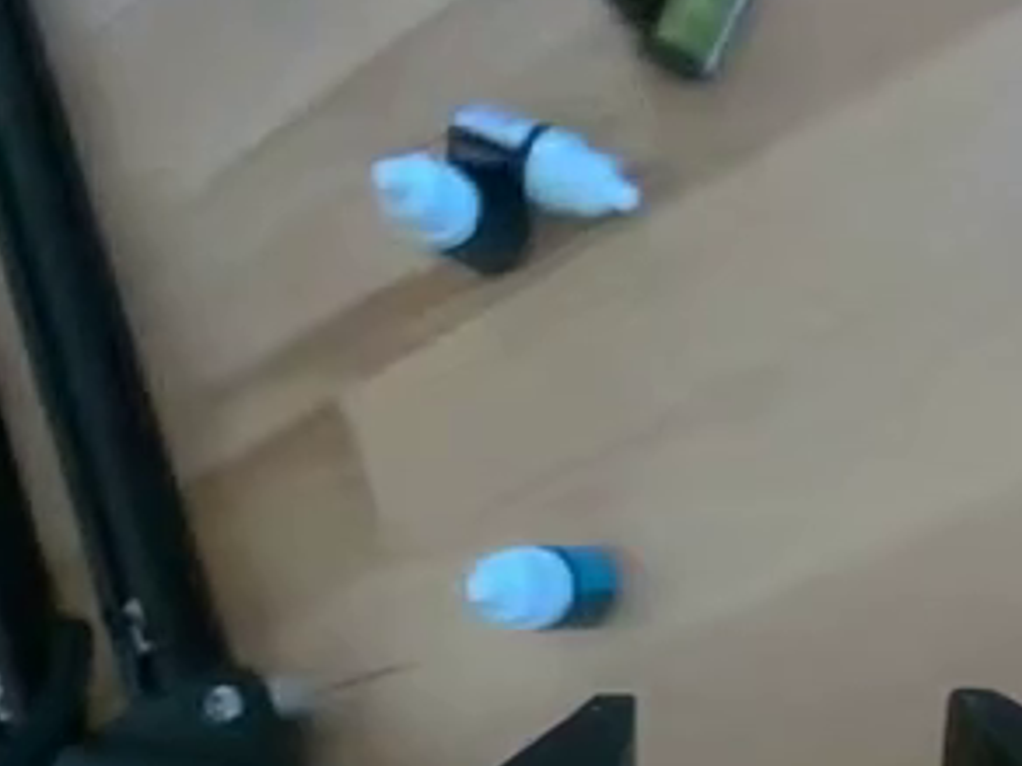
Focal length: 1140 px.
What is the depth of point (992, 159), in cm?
23.9
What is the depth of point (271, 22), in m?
0.308
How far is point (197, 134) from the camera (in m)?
0.316
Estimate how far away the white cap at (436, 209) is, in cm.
23.8
